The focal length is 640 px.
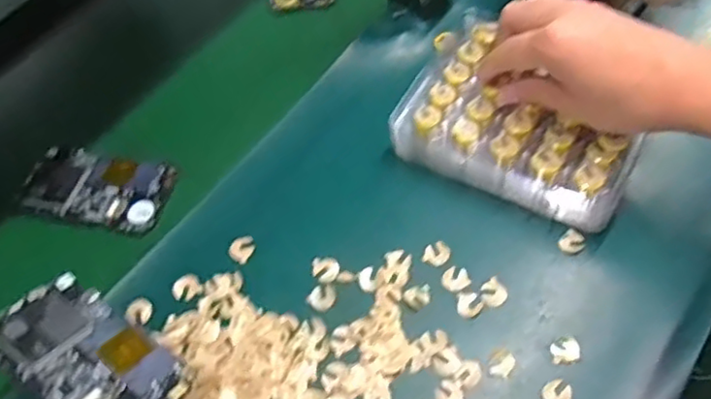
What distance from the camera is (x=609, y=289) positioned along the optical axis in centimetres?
42.6

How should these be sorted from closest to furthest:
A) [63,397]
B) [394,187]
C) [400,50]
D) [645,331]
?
[63,397]
[645,331]
[394,187]
[400,50]

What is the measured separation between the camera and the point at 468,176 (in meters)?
0.476

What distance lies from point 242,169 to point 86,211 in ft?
0.426

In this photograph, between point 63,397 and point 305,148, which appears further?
point 305,148

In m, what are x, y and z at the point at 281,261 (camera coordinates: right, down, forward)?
(-0.053, 0.046, 0.465)

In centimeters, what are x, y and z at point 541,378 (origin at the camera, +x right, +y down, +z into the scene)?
(12.0, 11.5, 39.8)

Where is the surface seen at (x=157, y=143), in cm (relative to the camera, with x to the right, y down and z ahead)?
(-19.9, -5.5, 66.5)

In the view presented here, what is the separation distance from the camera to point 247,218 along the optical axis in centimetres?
49.0

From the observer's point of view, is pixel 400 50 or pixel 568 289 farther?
pixel 400 50

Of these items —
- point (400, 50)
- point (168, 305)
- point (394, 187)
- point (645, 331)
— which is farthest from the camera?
point (400, 50)

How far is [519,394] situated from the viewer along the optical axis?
39.3 cm

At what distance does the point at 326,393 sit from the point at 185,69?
401 millimetres

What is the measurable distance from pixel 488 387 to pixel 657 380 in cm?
10.7

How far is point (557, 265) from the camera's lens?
44.2 centimetres

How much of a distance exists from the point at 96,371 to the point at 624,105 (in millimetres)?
355

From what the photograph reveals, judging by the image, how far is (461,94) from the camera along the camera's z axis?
498mm

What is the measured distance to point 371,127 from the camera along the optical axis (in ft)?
1.767

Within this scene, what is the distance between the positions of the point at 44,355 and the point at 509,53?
34.6cm

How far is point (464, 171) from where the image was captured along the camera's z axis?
1.563 feet

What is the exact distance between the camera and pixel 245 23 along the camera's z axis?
27.08 inches

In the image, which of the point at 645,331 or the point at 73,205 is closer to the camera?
the point at 645,331

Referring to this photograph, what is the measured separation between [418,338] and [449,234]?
0.086 meters
